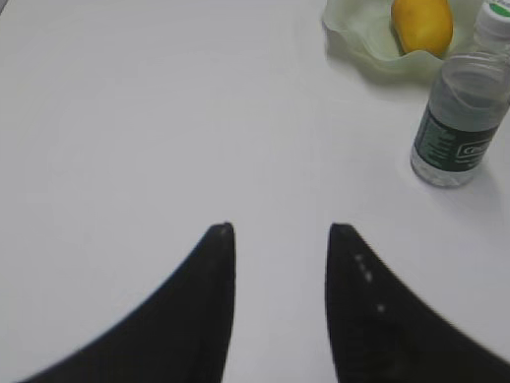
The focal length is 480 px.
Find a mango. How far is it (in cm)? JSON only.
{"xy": [420, 9], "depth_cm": 52.8}
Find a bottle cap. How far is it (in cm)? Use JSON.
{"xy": [503, 14], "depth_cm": 32.0}
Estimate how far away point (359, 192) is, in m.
0.420
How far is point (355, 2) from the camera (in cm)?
59.6
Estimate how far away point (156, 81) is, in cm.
51.5
